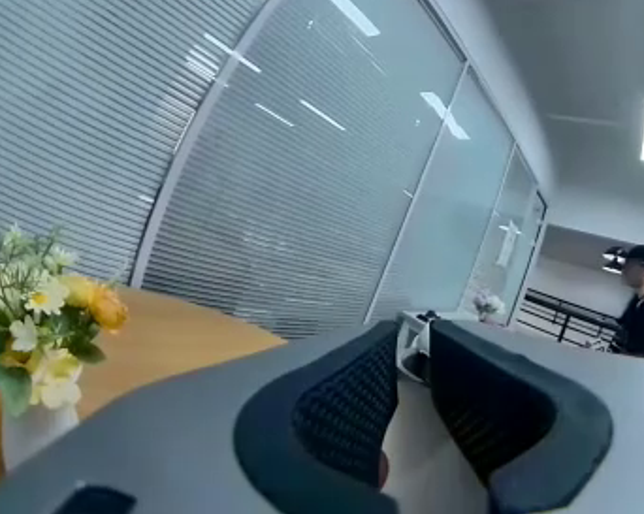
> The point at (x=563, y=19) — depth (m)? No need to be exact.
About 1.2 metres
> What is the depth value of the point at (x=392, y=275) (m)? No need to be exact.
About 1.5 metres
> Camera distance of the point at (x=390, y=68) (m)? No need to be exact.
About 1.0 metres
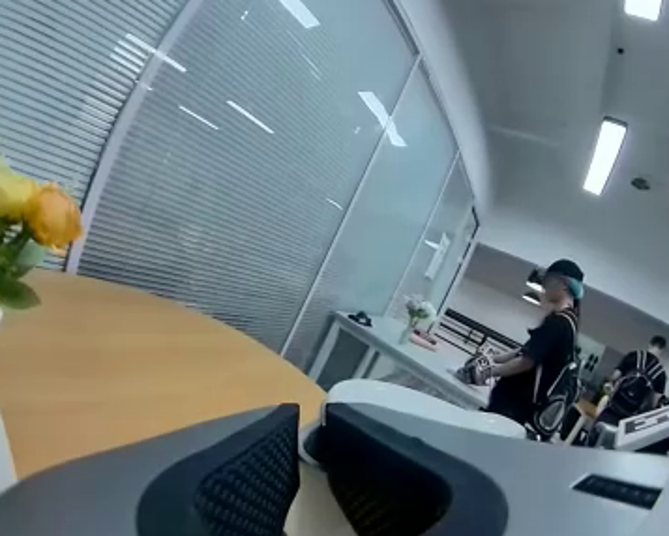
> The point at (x=548, y=128) — depth (m)? No need to be exact.
About 2.6 metres
> What is the depth value of the point at (x=493, y=272) (m)? No need to be exact.
About 5.1 metres
> Camera distance of the point at (x=330, y=77) (m)? No need to be exact.
About 1.0 metres
